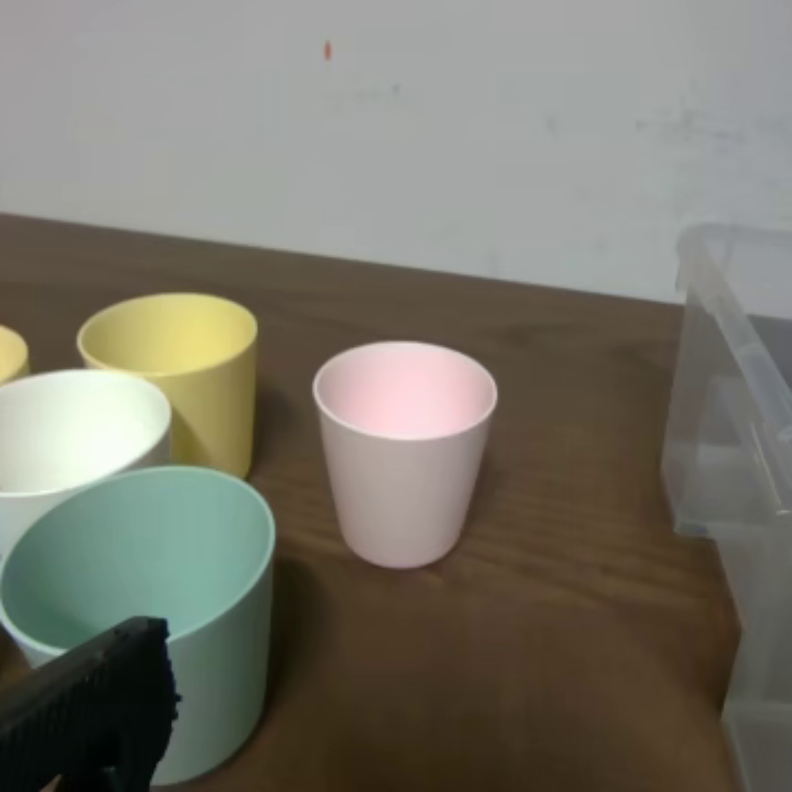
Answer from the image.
Putting the green cup at pixel (x=150, y=546) into the spot the pink cup at pixel (x=403, y=394) currently occupies means moving it which way in the image, right or left? Format: JSON
Answer: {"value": "right"}
After turning the image a quarter turn counterclockwise, would the white cup at pixel (x=67, y=427) sit below or above the pink cup at pixel (x=403, y=394)? Format: JSON
Answer: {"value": "below"}
If a pan meant to centre the green cup at pixel (x=150, y=546) went the right way but far too far, which edge of the view would the green cup at pixel (x=150, y=546) drift toward, right or left? Format: JSON
Answer: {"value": "right"}
